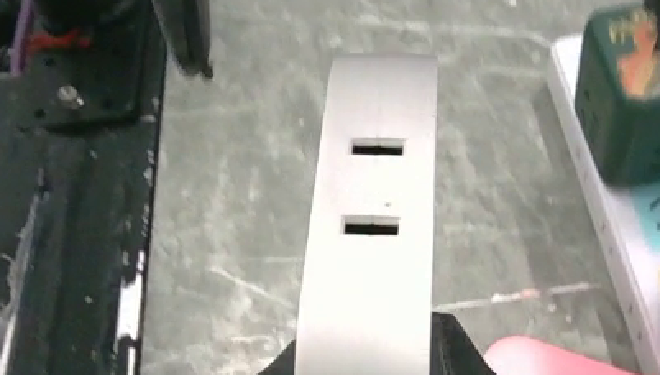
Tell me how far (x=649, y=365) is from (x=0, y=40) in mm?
427

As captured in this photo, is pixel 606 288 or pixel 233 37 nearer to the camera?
pixel 606 288

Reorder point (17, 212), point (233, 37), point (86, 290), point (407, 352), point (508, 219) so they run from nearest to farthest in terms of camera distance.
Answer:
point (407, 352) → point (508, 219) → point (86, 290) → point (17, 212) → point (233, 37)

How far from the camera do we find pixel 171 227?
1.258ft

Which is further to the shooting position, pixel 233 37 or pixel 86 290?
pixel 233 37

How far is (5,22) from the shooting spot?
1.598ft

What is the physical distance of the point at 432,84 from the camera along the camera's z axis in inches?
4.21

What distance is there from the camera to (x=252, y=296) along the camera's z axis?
13.80 inches

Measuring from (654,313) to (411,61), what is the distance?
21.5cm

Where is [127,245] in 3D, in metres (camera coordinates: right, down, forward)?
(-0.103, 0.031, 0.381)

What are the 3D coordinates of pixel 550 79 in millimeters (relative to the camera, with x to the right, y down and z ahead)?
(117, -57, 372)

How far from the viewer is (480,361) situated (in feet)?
0.362

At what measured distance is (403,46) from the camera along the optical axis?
1.394 ft

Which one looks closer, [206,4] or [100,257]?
[206,4]

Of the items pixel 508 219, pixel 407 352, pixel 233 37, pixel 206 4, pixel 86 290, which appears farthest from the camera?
pixel 233 37

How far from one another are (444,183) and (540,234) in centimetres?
5.7

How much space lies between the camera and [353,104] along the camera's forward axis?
10.5 cm

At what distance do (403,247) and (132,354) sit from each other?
28.3cm

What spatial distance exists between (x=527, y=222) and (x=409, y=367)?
274mm

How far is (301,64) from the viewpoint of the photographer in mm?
432

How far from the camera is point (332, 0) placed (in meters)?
0.458

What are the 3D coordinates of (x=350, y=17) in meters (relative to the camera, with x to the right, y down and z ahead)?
(0.014, -0.103, 0.446)
